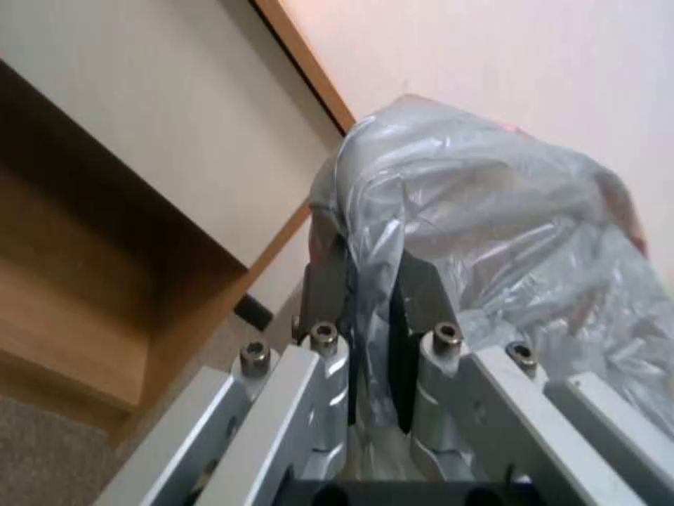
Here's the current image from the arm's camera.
(1) Estimate how far from the lens the point at (189,315) is. Tell me briefly.
Solution: 462 mm from the camera.
(2) What depth would a depth sensor at the camera report for the point at (496,446)? Answer in a sentence.
Solution: It's about 75 mm away.
(3) How far does the point at (126,282) lie from the point of view of this shot? Answer in a sentence.
Solution: It's about 529 mm away.
(4) Camera distance of the point at (62,145)? Answer in a sentence.
Solution: Its depth is about 558 mm.
(5) Now determine: the point at (510,386) or the point at (26,223), which is farther from the camera? Tell me briefly.
Solution: The point at (26,223).
